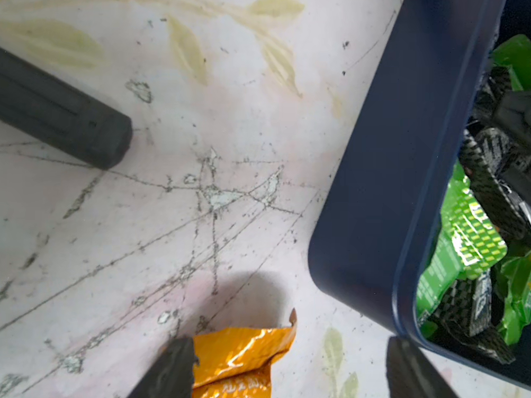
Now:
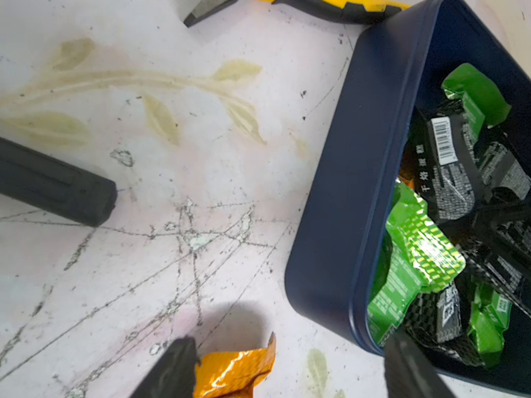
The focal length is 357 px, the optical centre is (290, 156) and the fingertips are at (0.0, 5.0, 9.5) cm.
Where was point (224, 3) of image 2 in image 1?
out of view
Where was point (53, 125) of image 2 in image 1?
[57, 38]
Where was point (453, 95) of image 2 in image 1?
[501, 68]
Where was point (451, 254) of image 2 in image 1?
[492, 239]
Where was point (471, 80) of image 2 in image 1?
[520, 54]
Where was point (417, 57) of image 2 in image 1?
[491, 10]
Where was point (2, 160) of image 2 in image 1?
out of view
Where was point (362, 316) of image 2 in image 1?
[408, 301]
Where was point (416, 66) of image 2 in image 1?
[490, 20]
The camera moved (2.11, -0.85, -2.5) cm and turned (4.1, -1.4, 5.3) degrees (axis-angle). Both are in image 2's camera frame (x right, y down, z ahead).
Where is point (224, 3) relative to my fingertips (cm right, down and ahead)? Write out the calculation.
Match in image 1: out of view, so can't triangulate
Estimated depth ≈ 17.2 cm
Right of the camera ≈ -3.2 cm
Down from the camera ≈ -6.9 cm
Offset = (right, down, depth) - fingertips = (-3.2, -6.9, 17.2) - (0.0, 5.0, 9.5) = (-3.2, -11.9, 7.7) cm
Between the fingers? no
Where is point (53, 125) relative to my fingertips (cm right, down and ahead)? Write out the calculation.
Match in image 1: (57, 38)
Lens distortion: small, but non-square pixels can throw off triangulation
Estimated depth ≈ 14.3 cm
Right of the camera = (x - centre x) × depth / focal length = (53 - 290) × 14.3 / 357 = -9.5 cm
Down from the camera = (y - centre y) × depth / focal length = (125 - 156) × 14.3 / 357 = -1.2 cm
Offset = (right, down, depth) - fingertips = (-9.5, -1.2, 14.3) - (0.0, 5.0, 9.5) = (-9.5, -6.2, 4.8) cm
Between the fingers? no
